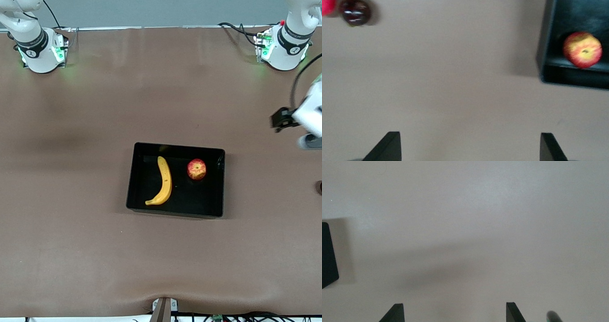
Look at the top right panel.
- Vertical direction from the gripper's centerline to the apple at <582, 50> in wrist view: up
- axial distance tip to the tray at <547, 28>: 27.2 centimetres
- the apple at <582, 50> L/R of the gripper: right
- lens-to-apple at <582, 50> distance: 46.2 centimetres
